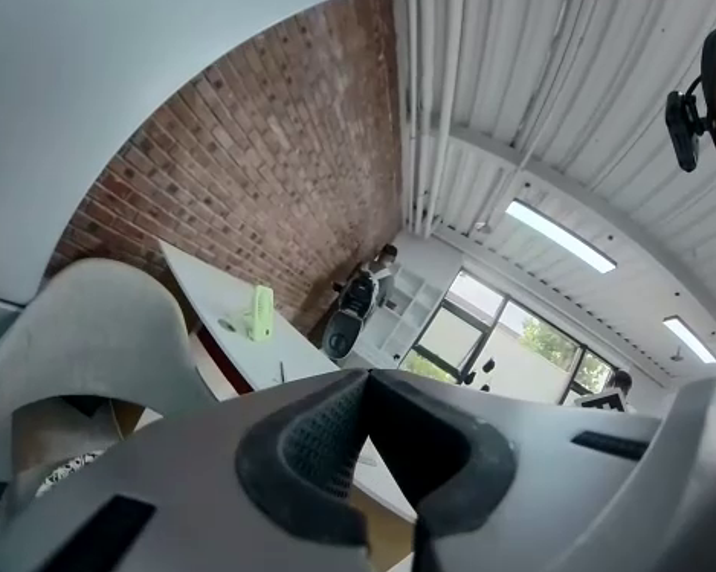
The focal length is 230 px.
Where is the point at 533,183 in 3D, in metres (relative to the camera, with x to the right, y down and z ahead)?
(1.542, -0.859, 1.591)

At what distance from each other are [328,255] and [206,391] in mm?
1803

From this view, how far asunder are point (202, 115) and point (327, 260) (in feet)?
5.338

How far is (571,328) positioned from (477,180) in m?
2.918

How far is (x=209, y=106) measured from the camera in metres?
0.635

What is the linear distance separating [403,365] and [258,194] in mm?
3184

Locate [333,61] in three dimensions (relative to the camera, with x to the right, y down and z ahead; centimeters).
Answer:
(-14.0, -115.9, 87.4)

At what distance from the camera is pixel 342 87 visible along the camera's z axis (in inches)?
41.10

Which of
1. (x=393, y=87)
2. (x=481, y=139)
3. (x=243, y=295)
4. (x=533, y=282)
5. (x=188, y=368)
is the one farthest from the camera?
(x=533, y=282)

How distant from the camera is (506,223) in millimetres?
2524

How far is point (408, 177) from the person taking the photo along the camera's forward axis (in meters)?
2.396

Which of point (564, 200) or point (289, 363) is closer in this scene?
point (289, 363)

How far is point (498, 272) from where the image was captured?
10.386 ft

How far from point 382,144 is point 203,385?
199.7 centimetres

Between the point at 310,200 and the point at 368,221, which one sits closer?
the point at 310,200

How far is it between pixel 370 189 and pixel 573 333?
395.2cm

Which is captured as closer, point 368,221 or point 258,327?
point 258,327

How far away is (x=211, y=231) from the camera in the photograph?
3.318 ft

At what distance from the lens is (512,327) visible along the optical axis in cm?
331.0

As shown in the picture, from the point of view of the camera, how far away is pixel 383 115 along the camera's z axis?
1499 millimetres

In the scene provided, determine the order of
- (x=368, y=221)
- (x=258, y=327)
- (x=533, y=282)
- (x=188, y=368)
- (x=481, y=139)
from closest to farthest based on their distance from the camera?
(x=188, y=368)
(x=258, y=327)
(x=481, y=139)
(x=368, y=221)
(x=533, y=282)

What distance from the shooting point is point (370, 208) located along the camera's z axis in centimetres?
229.0

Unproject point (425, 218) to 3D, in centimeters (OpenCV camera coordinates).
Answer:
(93.3, -92.2, 302.5)
